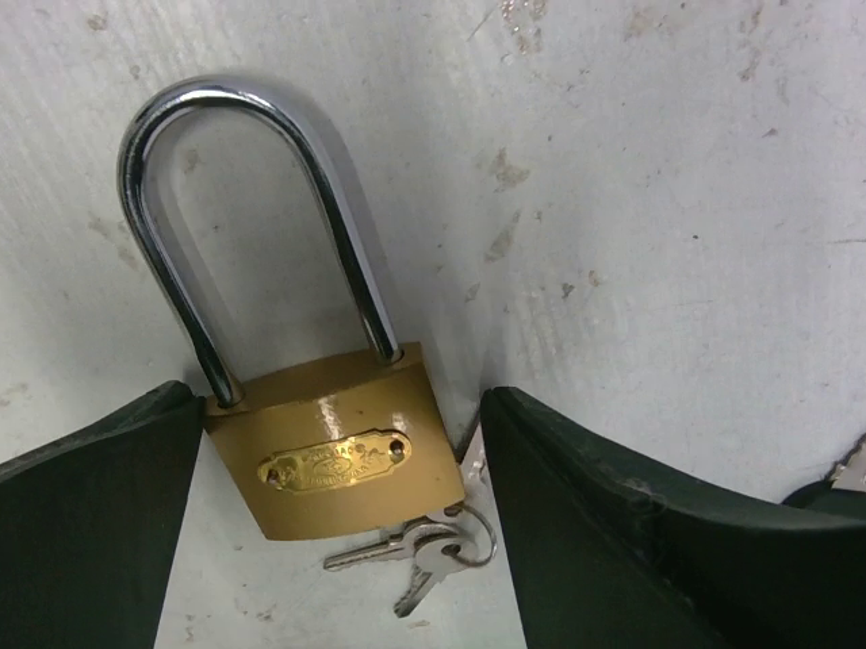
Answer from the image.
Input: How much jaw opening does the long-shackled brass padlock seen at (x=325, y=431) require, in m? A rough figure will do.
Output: 0.05 m
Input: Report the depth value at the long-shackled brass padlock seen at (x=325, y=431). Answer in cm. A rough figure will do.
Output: 14 cm
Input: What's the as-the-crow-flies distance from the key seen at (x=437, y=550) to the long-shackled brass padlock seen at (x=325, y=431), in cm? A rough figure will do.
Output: 7 cm
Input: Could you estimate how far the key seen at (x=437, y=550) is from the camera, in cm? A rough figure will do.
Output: 18 cm
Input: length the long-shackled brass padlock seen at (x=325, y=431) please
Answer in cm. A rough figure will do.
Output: 11 cm
